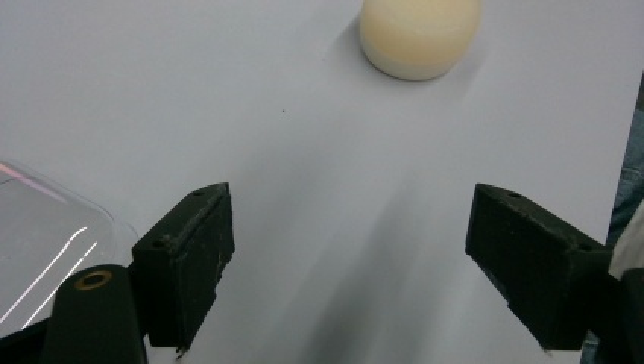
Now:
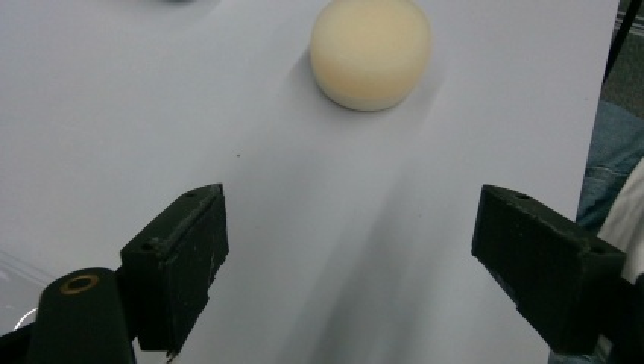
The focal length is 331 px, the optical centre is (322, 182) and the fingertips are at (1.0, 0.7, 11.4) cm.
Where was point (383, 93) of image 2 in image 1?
[427, 59]
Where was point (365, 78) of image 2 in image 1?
[413, 41]
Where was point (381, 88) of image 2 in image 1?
[426, 54]
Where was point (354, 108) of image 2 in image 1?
[396, 76]
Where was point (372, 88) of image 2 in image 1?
[420, 53]
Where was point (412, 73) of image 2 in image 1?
[459, 42]
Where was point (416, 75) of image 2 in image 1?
[463, 44]
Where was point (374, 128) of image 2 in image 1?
[414, 98]
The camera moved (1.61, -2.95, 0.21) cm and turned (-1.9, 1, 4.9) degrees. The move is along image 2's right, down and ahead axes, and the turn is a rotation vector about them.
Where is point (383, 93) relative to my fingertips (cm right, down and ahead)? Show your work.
Match in image 1: (427, 59)
Lens distortion: small
Without the rotation = (427, 59) rotated by (1.9, -1, -4.9) degrees = (411, 39)
Disparity in y = 39 - 93 = -54 px
Pixels from centre = 39 - 182 = -143 px
Depth = (focal length * move down - pixels from centre * move ahead) / disparity = (331 * (-2.95) - (-143) * 0.21) / (-54) = (-976.45 - (-30.03)) / (-54) = -946.42 / (-54) = 17.5 cm
Right of the camera = (x - centre x) * depth / focal length = (383 - 322) * 17.5 / 331 = 3.2 cm
Down from the camera = (y - centre y) * depth / focal length = (93 - 182) * 17.5 / 331 = -4.7 cm
Offset = (right, down, depth) - fingertips = (3.2, -4.7, 17.5) - (1.0, 0.7, 11.4) = (2.2, -5.4, 6.1) cm
Would closing now pinch that exact spot? no
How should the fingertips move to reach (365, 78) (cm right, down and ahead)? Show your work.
Match in image 1: (413, 41)
Lens distortion: small
Without the rotation = (413, 41) rotated by (1.9, -1, -4.9) degrees = (395, 21)
Disparity in y = 21 - 78 = -57 px
Pixels from centre = 21 - 182 = -161 px
Depth = (focal length * move down - pixels from centre * move ahead) / disparity = (331 * (-2.95) - (-161) * 0.21) / (-57) = (-976.45 - (-33.81)) / (-57) = -942.64 / (-57) = 16.5 cm
Right of the camera = (x - centre x) * depth / focal length = (365 - 322) * 16.5 / 331 = 2.1 cm
Down from the camera = (y - centre y) * depth / focal length = (78 - 182) * 16.5 / 331 = -5.2 cm
Offset = (right, down, depth) - fingertips = (2.1, -5.2, 16.5) - (1.0, 0.7, 11.4) = (1.1, -5.9, 5.1) cm
Would closing now pinch that exact spot? no
